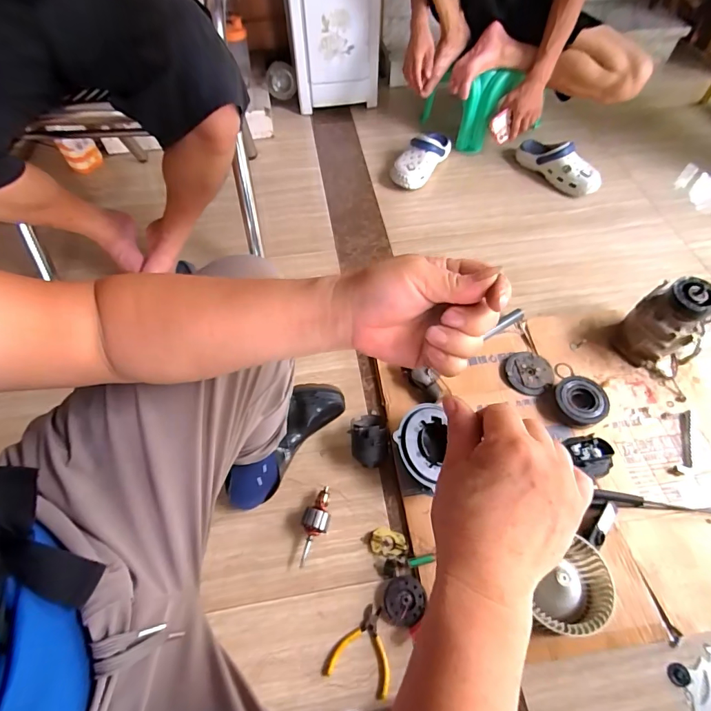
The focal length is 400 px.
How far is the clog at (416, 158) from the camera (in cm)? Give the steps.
Opposite edges: (442, 134), (398, 187)
Real size across the view ≈ 21.6 cm
Size in pixels = √((442 - 398)² + (187 - 134)²) = 69 px
Depth = focal length · real size / size in pixels = 400 · 21.6 / 69 = 125.2 cm
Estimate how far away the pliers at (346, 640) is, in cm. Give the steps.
Opposite edges: (378, 606), (378, 700)
Real size across the view ≈ 14.8 cm
Size in pixels = 700 - 606 = 94 px
Depth = focal length · real size / size in pixels = 400 · 14.8 / 94 = 63.0 cm
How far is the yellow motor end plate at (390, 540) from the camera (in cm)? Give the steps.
Opposite edges: (367, 542), (407, 542)
Real size across the view ≈ 7.2 cm
Size in pixels = 407 - 367 = 40 px
Depth = focal length · real size / size in pixels = 400 · 7.2 / 40 = 72.0 cm
